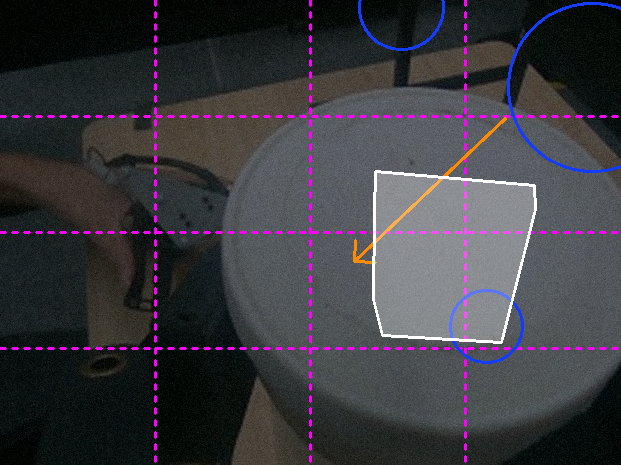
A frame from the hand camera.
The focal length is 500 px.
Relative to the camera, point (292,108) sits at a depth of 25.0 in.
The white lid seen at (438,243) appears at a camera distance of 2.6 in.
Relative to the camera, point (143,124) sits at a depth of 24.3 in.
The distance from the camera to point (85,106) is 65.7 in.
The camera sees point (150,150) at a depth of 23.5 in.
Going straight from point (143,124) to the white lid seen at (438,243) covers 23.9 in.
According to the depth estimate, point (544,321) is 2.3 in from the camera.
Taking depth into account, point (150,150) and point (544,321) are 23.2 in apart.
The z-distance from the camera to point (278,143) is 3.1 in.
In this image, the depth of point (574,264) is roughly 2.5 in.
